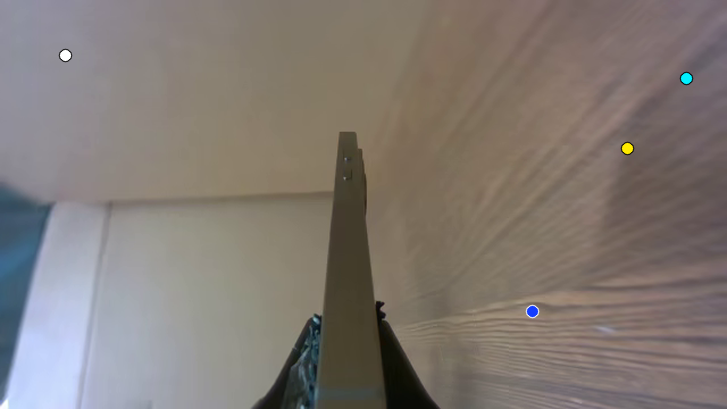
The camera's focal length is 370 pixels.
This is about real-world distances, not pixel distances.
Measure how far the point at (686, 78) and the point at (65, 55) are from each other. about 63.9 cm
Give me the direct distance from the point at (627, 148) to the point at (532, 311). about 16.8 cm
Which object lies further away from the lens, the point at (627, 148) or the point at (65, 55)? the point at (65, 55)
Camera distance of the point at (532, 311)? about 33.5 cm
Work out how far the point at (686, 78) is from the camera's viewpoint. about 20.0 cm
